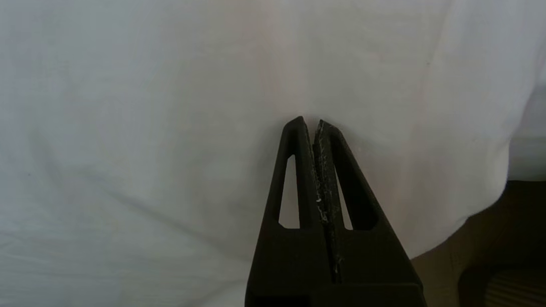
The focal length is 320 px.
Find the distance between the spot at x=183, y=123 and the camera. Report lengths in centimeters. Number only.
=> 13.7
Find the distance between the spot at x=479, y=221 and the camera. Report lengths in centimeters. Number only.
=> 68.0
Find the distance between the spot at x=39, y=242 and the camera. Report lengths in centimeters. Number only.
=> 15.4
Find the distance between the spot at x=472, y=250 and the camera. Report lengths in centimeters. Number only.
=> 68.4
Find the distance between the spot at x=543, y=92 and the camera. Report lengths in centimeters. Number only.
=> 17.3
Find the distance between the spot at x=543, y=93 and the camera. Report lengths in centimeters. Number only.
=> 17.4
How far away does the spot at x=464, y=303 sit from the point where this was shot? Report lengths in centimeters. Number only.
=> 66.8
